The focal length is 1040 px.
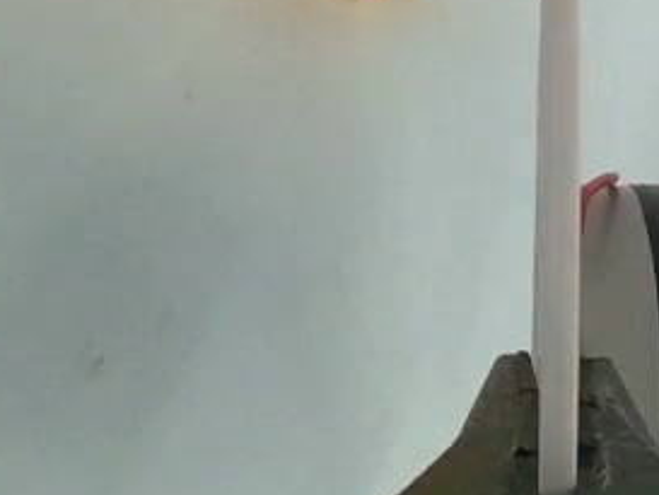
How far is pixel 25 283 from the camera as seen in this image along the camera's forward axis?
16.16 inches

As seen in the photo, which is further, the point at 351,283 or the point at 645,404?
the point at 351,283

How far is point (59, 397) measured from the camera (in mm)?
395

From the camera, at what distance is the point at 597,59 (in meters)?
0.562

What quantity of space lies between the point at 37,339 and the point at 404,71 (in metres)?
0.213

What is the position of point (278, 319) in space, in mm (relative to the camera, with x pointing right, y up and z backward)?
(-18, -29, -433)

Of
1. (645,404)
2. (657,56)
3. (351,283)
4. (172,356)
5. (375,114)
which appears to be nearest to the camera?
(645,404)

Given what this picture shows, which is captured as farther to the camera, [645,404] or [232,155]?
[232,155]

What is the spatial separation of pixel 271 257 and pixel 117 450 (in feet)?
0.326

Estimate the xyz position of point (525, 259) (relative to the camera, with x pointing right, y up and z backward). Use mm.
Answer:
(92, -6, -483)

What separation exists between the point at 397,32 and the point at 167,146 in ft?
0.445

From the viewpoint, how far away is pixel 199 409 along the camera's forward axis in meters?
0.407

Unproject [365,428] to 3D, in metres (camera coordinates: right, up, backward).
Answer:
(0.016, -0.072, -0.422)

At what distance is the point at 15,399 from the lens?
0.390 m

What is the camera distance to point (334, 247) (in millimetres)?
455

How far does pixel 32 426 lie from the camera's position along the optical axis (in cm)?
38.8

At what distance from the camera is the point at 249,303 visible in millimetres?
432

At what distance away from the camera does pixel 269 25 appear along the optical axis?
0.499 m

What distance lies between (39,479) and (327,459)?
0.327 ft

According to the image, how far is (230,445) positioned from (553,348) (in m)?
0.312

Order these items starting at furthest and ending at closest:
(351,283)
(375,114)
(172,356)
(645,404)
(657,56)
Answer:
(657,56), (375,114), (351,283), (172,356), (645,404)

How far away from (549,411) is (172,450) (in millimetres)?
309

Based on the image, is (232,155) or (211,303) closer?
(211,303)
